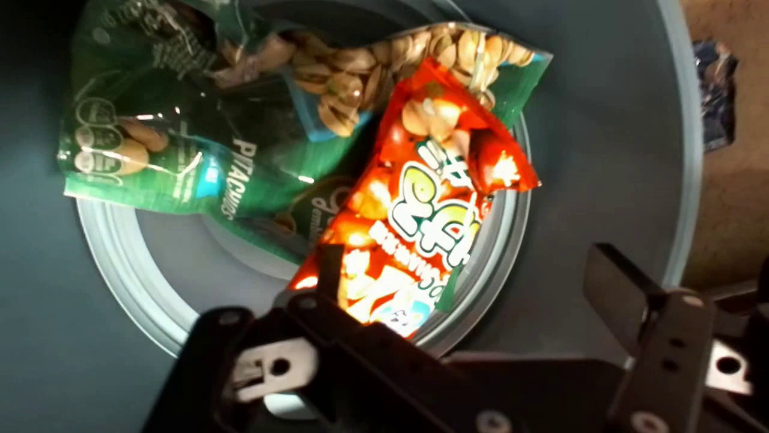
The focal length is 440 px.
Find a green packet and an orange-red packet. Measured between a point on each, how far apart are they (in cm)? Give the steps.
Green packet: pixel (220, 122), depth ≈ 17.8 cm
Orange-red packet: pixel (449, 158), depth ≈ 18.7 cm
Offset across the image ≈ 9.5 cm
Depth offset = 18.7 - 17.8 = 0.9 cm
Distance = √(offset across the image² + depth offset²) = √(9.5² + 0.9²) = 9.5 cm
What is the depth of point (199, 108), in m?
0.178
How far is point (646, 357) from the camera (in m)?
0.088
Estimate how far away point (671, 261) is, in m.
0.176
